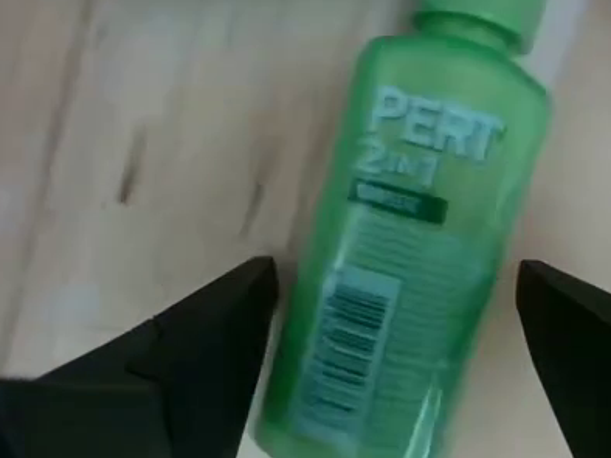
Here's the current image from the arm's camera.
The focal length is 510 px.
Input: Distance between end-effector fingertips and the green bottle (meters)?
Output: 0.031 meters.
